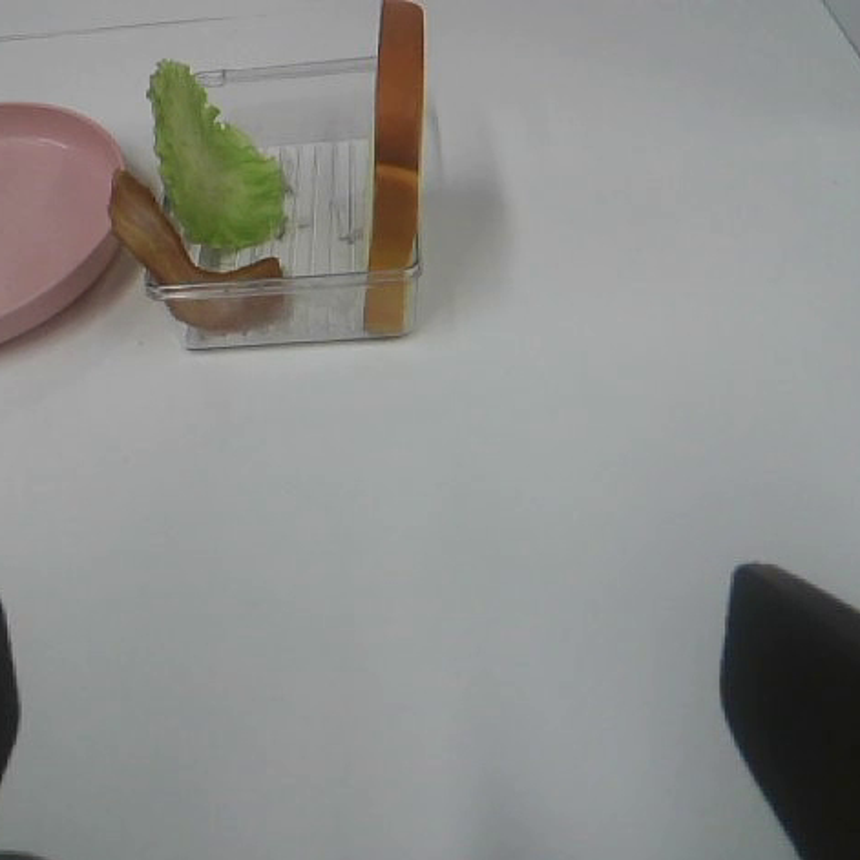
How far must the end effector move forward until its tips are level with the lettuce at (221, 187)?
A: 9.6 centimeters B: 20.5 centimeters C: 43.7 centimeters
C: 43.7 centimeters
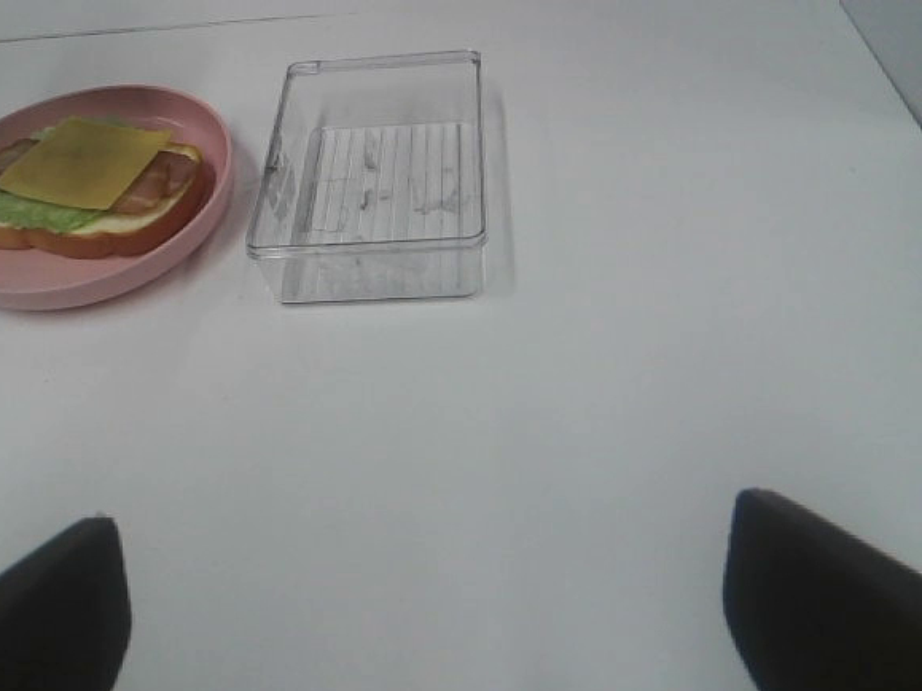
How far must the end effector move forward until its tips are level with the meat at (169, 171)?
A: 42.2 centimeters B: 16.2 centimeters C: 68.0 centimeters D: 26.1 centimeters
A: 42.2 centimeters
